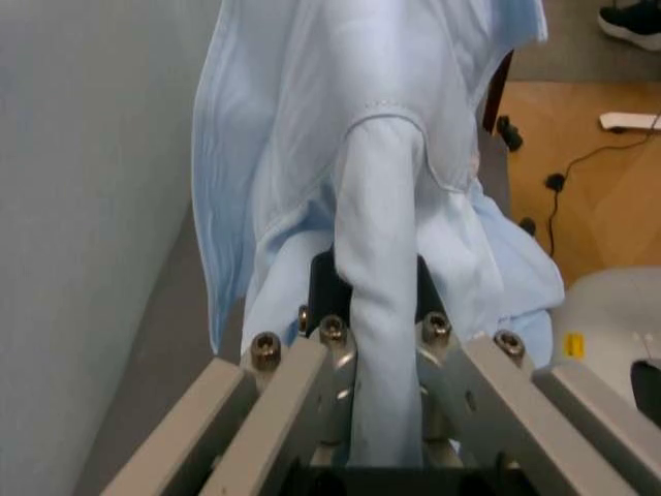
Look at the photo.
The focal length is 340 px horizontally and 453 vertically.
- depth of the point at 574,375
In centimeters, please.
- 7.2 cm
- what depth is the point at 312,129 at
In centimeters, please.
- 12.5 cm
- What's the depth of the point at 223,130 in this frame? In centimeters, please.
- 15.7 cm
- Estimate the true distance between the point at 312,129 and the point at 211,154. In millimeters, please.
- 61 mm
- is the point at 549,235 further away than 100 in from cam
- No
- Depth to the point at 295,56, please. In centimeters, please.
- 13.0 cm
